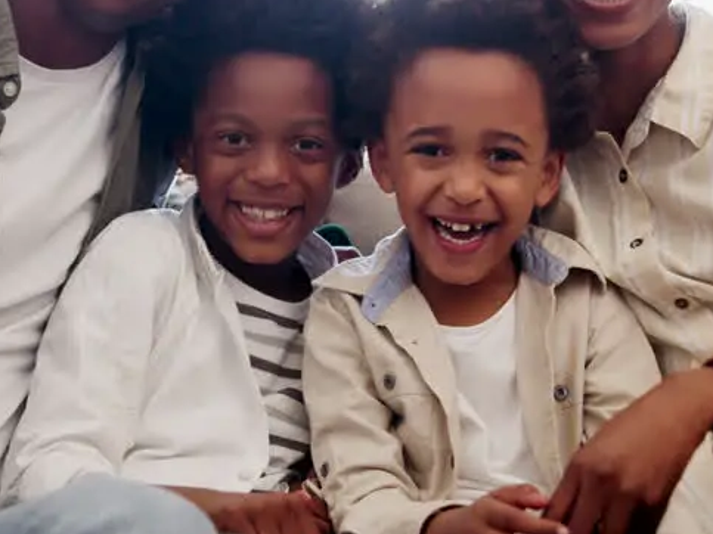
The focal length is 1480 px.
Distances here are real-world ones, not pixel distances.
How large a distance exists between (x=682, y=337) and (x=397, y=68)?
1.18ft

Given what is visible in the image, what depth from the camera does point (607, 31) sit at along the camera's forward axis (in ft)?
4.69

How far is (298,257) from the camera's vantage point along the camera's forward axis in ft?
4.95

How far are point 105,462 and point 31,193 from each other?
28 cm

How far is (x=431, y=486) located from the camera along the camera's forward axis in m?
1.31

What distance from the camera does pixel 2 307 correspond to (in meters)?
1.29

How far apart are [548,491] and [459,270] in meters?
0.21

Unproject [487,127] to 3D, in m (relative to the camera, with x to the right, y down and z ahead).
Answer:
(0.12, -0.13, 1.37)

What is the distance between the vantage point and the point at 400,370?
4.36 feet

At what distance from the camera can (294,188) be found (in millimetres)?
1415

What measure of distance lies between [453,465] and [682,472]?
231 millimetres

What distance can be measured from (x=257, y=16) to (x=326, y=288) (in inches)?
11.5

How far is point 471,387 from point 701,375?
229 mm

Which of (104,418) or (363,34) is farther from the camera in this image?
(363,34)

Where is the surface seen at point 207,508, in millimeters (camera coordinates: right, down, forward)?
(-119, 191, 1184)

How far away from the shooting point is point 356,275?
138cm

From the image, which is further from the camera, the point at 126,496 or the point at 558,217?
the point at 558,217

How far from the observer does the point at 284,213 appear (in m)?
1.42

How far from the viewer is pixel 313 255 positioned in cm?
151

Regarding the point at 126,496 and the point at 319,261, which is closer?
the point at 126,496

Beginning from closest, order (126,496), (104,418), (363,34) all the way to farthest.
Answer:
(126,496)
(104,418)
(363,34)

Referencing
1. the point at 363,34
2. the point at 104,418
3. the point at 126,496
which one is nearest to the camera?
the point at 126,496

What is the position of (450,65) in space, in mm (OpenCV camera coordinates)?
(88, -189, 1396)
